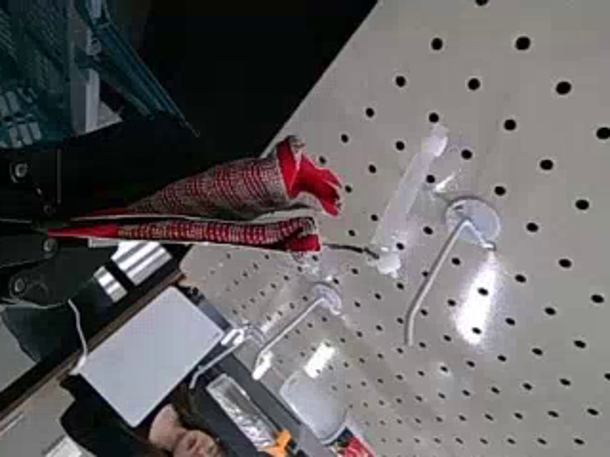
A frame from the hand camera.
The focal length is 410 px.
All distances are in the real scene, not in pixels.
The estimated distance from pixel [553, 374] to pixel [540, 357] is 0.016 metres.
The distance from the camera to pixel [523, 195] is 0.242 metres.
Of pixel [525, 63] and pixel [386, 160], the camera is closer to pixel [525, 63].
